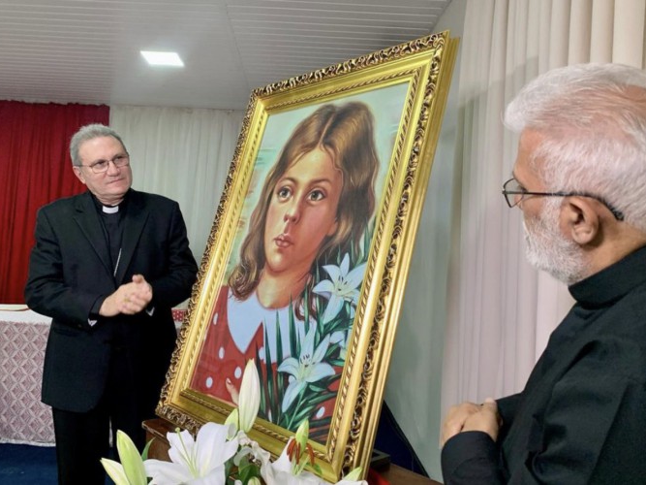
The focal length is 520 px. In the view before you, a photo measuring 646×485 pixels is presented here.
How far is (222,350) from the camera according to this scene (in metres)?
1.61

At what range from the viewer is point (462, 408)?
1061 millimetres

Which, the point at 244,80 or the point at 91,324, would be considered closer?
the point at 91,324

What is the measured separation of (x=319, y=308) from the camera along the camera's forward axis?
1.41m

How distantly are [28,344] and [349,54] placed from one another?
10.9 feet

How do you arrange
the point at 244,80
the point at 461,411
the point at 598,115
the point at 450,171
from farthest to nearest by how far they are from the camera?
the point at 244,80 > the point at 450,171 > the point at 461,411 > the point at 598,115

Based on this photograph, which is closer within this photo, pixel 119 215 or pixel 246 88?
pixel 119 215

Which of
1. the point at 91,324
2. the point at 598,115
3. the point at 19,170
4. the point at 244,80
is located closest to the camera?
the point at 598,115

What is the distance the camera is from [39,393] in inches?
130

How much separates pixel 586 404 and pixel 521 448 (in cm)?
23

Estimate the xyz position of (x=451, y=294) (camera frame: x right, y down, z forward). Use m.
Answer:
(0.66, 0.26, 2.65)

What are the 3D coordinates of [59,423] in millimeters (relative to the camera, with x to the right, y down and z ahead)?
(-976, 669, 1885)

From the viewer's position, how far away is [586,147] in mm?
775

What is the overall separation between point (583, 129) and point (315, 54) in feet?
13.4

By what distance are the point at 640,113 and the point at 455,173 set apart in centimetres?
201

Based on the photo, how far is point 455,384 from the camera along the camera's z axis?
2.52 metres

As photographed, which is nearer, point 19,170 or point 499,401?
point 499,401

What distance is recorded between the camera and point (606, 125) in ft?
2.51

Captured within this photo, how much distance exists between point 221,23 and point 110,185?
2.50 meters

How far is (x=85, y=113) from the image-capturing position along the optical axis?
259 inches

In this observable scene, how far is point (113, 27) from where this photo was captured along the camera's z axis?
4.06m

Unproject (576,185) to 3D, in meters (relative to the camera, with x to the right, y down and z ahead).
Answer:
(0.39, -0.09, 0.79)

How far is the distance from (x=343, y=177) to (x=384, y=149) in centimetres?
15
